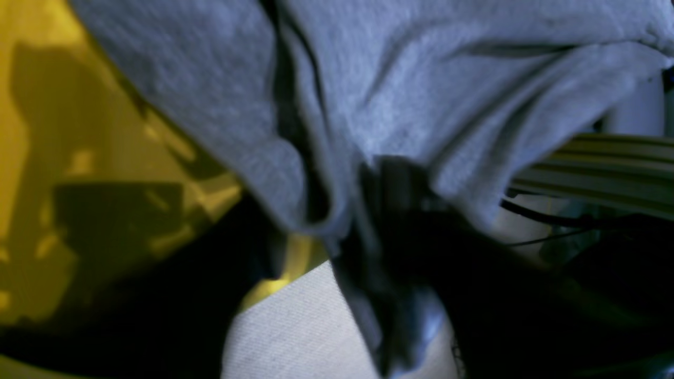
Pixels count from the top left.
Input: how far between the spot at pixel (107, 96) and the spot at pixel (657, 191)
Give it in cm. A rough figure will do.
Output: about 43 cm
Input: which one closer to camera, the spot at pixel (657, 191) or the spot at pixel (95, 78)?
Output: the spot at pixel (95, 78)
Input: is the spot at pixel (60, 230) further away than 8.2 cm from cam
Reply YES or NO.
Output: YES
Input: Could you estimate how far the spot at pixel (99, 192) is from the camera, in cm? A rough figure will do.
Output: about 12 cm
